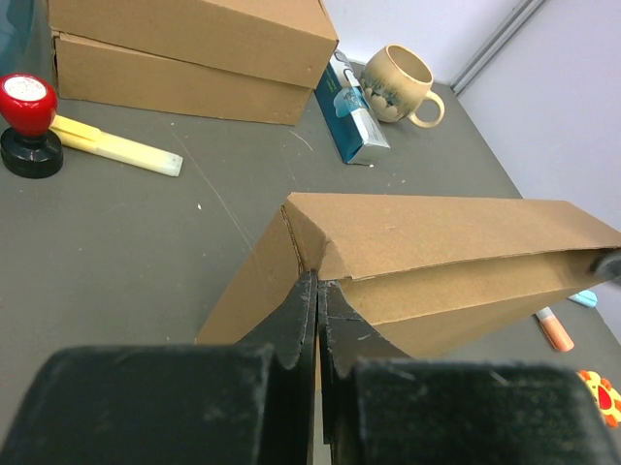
**Question:** What depth would a depth sensor at the camera report for the point at (285, 138)? I need it in cm.
**Answer:** Its depth is about 47.1cm.

**Question:** What depth would a depth sensor at the camera report for the point at (163, 87)? I need it in cm.
**Answer:** Its depth is about 37.9cm.

**Question:** What depth would a depth sensor at the camera report for the point at (390, 173)? I need it in cm.
**Answer:** Its depth is about 53.3cm.

